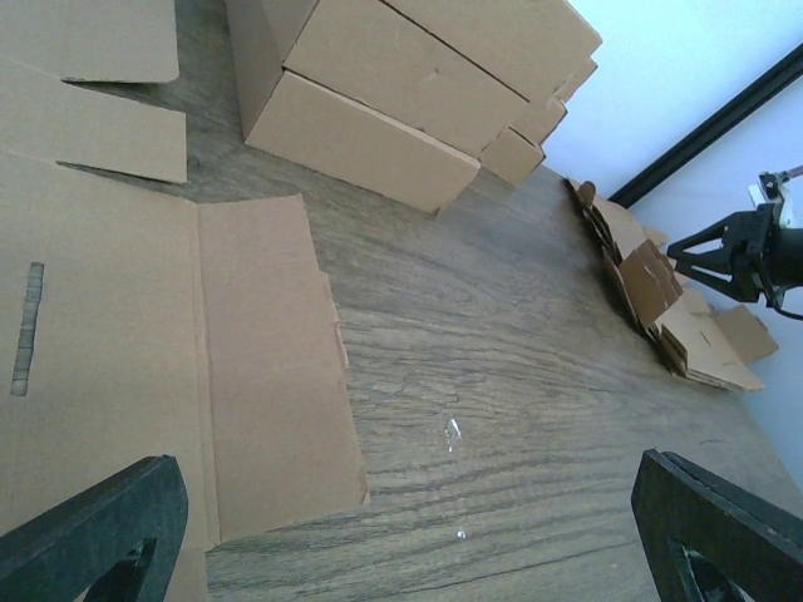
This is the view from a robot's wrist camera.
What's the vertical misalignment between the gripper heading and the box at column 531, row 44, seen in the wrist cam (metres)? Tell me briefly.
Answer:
Roughly 0.093 m up.
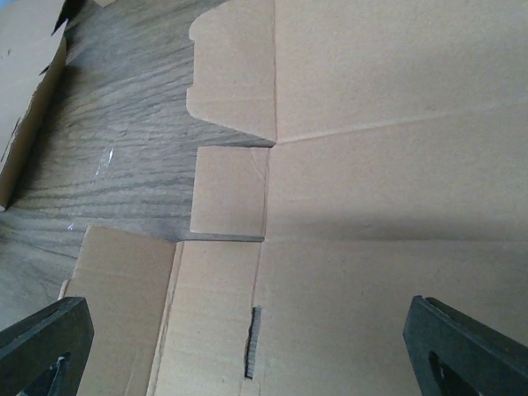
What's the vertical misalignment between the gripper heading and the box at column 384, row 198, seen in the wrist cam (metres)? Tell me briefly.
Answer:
Roughly 0.008 m up.
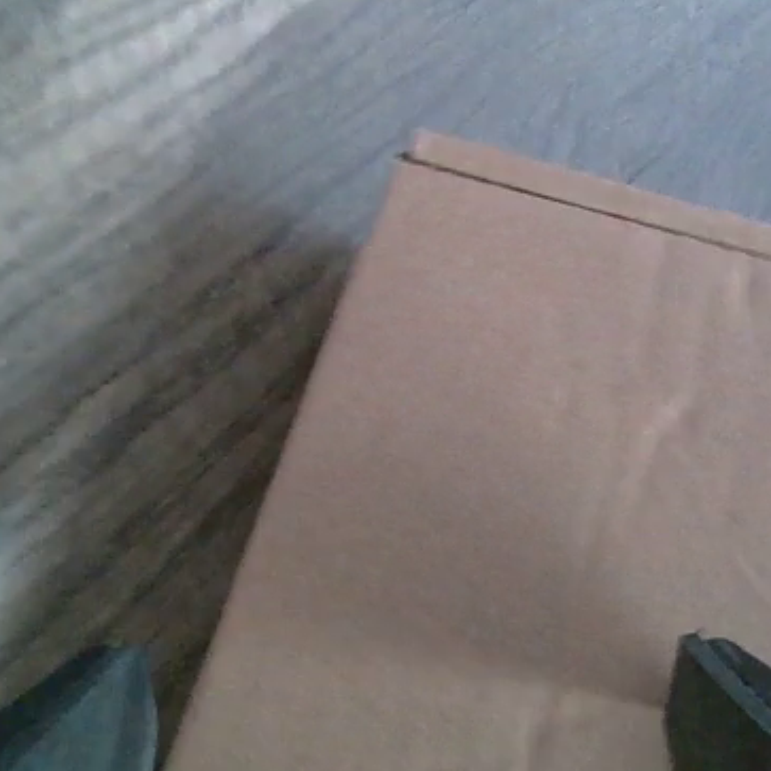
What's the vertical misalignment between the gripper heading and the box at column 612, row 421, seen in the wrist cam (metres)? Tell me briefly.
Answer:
Roughly 0.021 m up.
